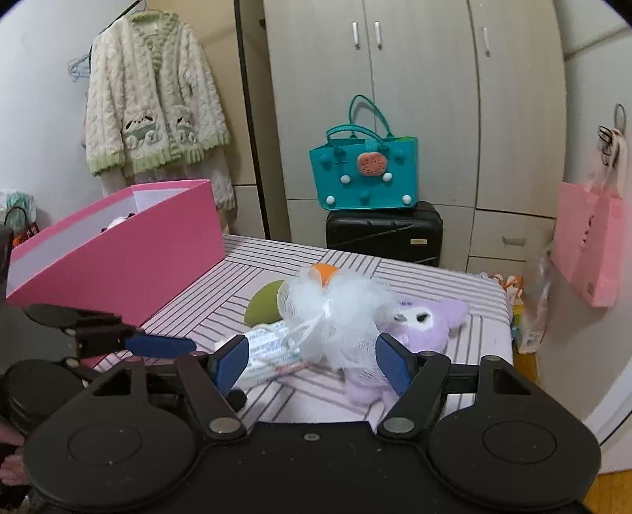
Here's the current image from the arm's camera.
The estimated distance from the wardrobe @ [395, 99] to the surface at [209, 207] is 30.2 inches.
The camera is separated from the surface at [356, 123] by 34.7 inches.
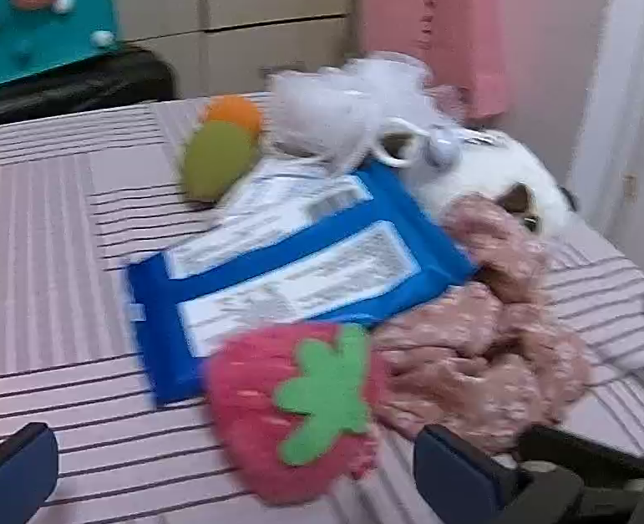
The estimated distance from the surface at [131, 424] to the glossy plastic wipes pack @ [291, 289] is 3.2 inches.
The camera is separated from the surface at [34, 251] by 11.4 inches.
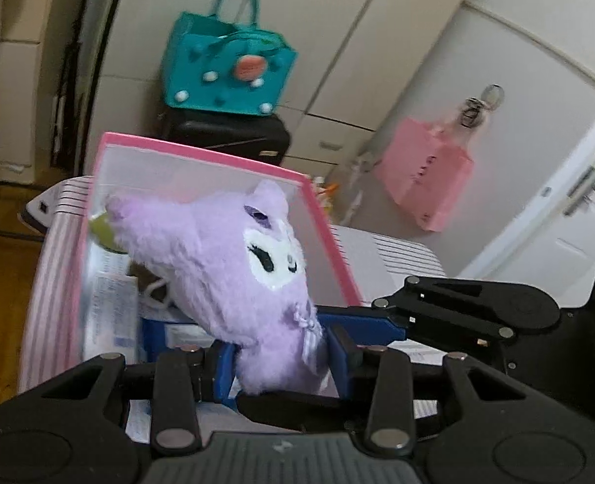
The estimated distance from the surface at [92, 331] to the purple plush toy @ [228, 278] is 7.6 inches.
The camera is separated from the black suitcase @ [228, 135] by 34.4 inches.
